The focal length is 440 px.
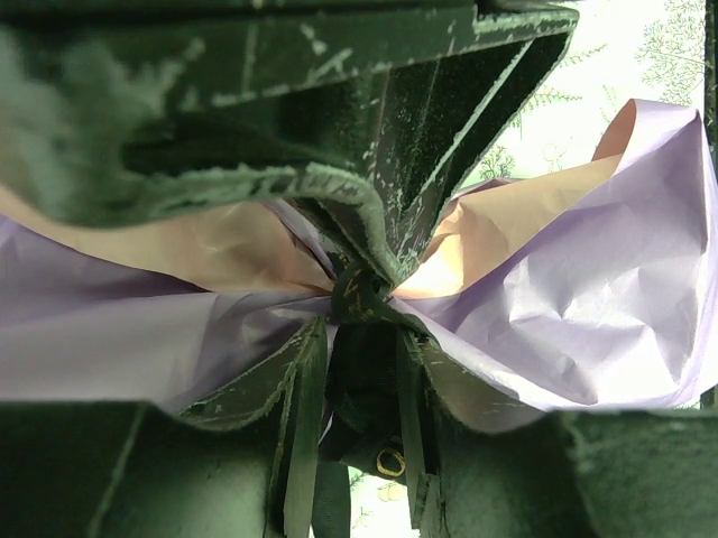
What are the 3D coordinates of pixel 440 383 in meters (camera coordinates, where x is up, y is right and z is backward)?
(-0.023, 0.015, -0.088)

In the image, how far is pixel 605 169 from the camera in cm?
14.9

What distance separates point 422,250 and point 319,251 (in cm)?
4.4

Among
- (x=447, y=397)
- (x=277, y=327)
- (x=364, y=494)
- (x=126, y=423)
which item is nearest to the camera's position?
(x=126, y=423)

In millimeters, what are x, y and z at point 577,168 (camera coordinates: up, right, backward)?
(36, 74, -154)

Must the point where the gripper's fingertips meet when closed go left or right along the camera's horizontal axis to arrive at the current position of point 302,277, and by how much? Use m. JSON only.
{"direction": "left", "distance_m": 0.020}

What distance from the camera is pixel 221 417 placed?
2.74 inches

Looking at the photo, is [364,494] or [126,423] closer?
[126,423]

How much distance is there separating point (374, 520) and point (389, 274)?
174 millimetres

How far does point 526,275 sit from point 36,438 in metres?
0.148

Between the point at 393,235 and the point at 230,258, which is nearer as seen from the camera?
the point at 393,235

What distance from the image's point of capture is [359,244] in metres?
0.083

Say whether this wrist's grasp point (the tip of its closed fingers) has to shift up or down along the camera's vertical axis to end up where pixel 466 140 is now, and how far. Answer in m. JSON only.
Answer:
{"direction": "up", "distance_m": 0.050}

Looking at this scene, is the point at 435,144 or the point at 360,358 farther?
the point at 360,358

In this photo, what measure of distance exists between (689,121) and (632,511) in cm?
16.2

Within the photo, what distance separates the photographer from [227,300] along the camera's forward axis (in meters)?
0.124

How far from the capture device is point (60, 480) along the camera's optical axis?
3.0 centimetres

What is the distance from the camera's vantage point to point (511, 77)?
92 millimetres

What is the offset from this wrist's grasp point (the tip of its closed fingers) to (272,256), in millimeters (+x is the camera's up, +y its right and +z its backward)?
(24, -30, -1)

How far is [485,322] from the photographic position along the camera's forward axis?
0.520ft

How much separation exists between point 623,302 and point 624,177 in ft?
0.146

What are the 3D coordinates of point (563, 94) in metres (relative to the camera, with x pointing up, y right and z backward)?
(0.085, 0.096, -0.211)

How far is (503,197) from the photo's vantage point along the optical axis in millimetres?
157

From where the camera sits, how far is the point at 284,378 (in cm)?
9.1

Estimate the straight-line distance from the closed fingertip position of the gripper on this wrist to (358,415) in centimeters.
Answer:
2.8

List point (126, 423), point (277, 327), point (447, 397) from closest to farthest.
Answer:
point (126, 423)
point (447, 397)
point (277, 327)

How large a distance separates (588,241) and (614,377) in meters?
0.047
